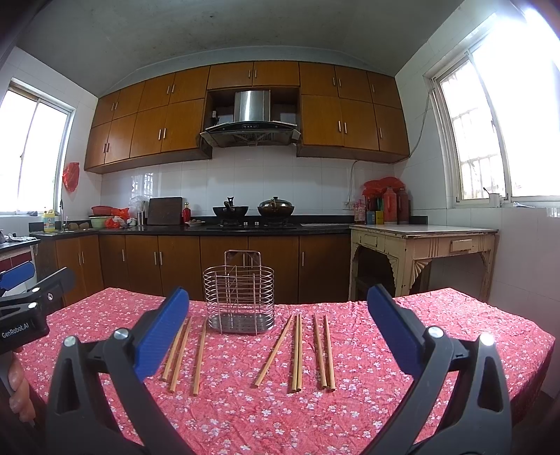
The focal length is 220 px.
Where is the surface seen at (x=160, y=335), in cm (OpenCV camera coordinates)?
(-5.4, 4.9, 7.8)

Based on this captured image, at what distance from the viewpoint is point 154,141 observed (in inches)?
66.48

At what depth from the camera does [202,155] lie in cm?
194.1

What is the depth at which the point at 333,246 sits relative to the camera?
1.589 metres

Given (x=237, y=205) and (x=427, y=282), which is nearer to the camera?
(x=427, y=282)

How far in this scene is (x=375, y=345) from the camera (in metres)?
0.340

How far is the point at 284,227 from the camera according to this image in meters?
1.730

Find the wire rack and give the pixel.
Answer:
(239, 300)

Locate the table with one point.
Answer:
(467,320)

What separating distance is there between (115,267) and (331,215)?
2185 millimetres

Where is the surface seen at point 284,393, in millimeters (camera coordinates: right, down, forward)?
(6, 230, 237)

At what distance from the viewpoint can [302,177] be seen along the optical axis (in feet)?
6.936

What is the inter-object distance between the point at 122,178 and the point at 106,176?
1.044 feet

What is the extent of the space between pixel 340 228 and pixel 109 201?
2669 mm

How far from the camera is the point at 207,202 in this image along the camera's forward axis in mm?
2097

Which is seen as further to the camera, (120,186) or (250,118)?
(120,186)

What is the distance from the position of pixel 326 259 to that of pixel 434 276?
989 millimetres

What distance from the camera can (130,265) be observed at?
1.549 meters

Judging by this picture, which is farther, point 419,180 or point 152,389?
point 419,180
